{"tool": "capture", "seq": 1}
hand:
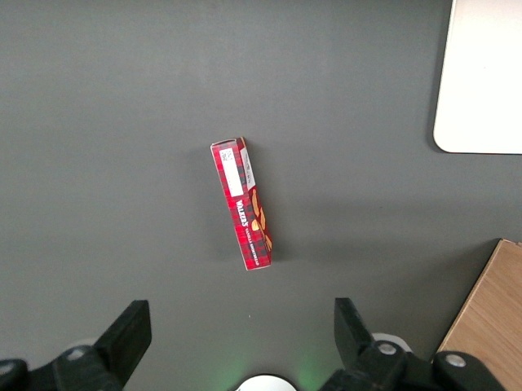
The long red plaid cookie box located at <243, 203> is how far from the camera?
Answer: 19.6 inches.
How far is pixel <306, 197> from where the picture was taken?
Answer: 23.1 inches.
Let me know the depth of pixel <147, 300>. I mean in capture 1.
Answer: 26.4 inches.
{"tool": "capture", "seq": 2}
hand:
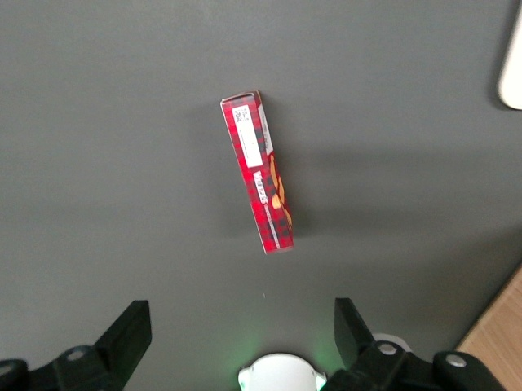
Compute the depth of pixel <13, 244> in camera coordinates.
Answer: 23.5 inches.
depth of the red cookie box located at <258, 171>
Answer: 15.7 inches.
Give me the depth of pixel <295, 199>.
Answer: 20.3 inches.
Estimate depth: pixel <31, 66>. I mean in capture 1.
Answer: 22.3 inches.
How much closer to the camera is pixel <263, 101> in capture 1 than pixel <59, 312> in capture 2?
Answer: 4.1 inches.
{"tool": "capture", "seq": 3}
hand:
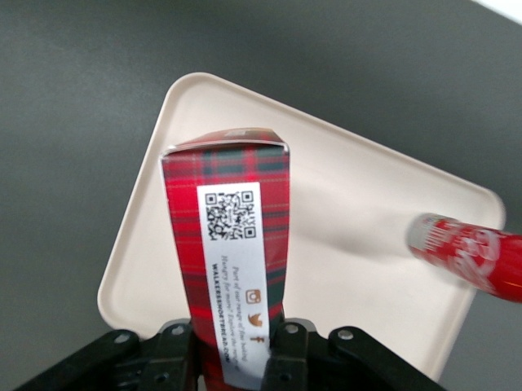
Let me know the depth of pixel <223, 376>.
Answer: 4.5 inches.
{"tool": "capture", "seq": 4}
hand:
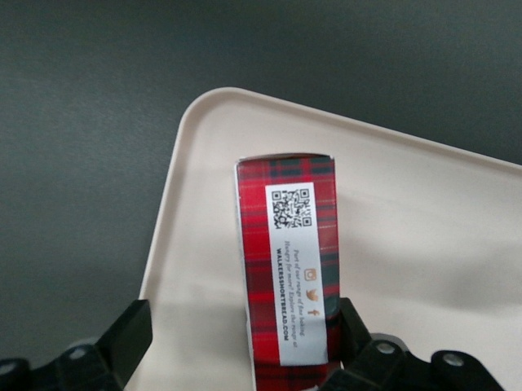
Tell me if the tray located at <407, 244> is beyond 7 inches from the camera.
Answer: Yes.
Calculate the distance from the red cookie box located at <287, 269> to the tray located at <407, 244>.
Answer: 5.9 inches.
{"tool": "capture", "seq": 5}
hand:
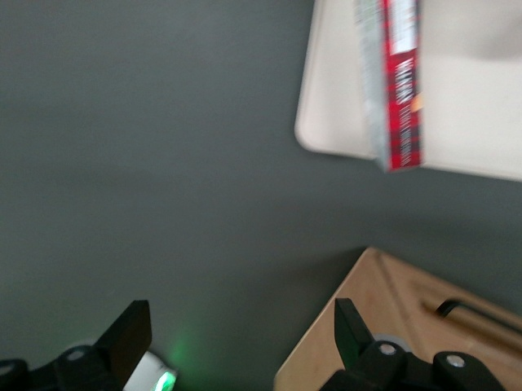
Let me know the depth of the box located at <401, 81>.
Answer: 13.2 inches.
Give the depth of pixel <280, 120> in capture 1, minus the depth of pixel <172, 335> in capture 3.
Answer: 17.5 inches.
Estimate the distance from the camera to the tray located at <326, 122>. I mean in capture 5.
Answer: 17.9 inches.
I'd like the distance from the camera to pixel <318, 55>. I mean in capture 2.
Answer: 17.0 inches.
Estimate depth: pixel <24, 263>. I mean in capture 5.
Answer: 24.3 inches.
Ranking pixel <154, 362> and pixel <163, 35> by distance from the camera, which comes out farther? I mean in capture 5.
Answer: Pixel <154, 362>.
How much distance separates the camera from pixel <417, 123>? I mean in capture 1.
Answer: 21.2 inches.
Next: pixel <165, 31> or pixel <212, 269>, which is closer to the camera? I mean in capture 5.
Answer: Pixel <165, 31>.
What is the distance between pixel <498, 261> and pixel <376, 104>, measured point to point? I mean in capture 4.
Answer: 6.2 inches.
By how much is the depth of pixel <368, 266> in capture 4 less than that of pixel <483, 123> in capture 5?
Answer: 7.8 inches.
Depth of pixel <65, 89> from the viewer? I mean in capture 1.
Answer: 22.5 inches.
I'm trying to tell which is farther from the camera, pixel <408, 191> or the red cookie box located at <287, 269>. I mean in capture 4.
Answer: Pixel <408, 191>.
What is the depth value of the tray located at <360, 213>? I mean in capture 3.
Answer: 13.5 inches.
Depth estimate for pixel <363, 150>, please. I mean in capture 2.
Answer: 18.8 inches.
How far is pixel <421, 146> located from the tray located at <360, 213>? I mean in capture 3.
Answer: 3.9 inches.
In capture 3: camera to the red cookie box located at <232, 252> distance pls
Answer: 3.9 inches.
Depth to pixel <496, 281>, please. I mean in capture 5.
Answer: 21.1 inches.
